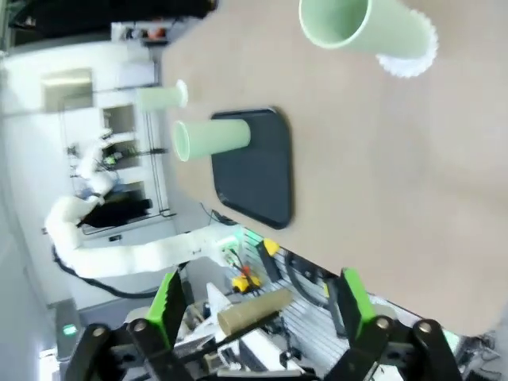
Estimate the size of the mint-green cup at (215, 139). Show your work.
Physical size ~ 17.6 cm
Edges: (172, 141), (249, 139)
Apparent size = sqrt((249 - 172)**2 + (141 - 139)**2) = 77 px
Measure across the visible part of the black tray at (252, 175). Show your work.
Physical size ~ 25.8 cm
Edges: (250, 111), (253, 218)
Apparent size = sqrt((253 - 250)**2 + (218 - 111)**2) = 107 px
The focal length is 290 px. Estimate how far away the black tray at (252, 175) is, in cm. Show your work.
Depth = focal length * physical size / apparent size = 290 * 25.8 / 107 = 69.9 cm
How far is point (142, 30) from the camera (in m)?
2.846
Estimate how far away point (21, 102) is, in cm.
295.4
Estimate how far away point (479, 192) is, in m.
0.275
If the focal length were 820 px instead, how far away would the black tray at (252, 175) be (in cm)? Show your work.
Depth = focal length * physical size / apparent size = 820 * 25.8 / 107 = 197.7 cm
